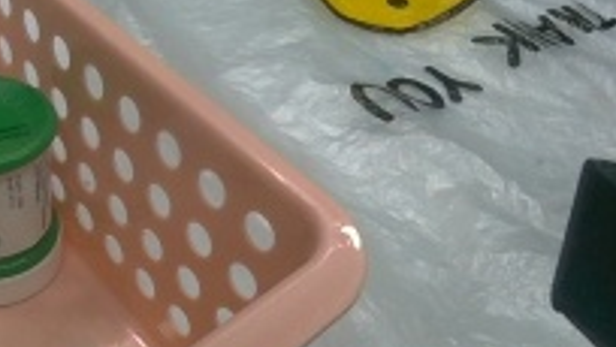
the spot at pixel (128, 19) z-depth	0.31 m.
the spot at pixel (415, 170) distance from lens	0.27 m.
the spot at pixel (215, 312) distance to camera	0.16 m.
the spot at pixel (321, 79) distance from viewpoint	0.31 m.
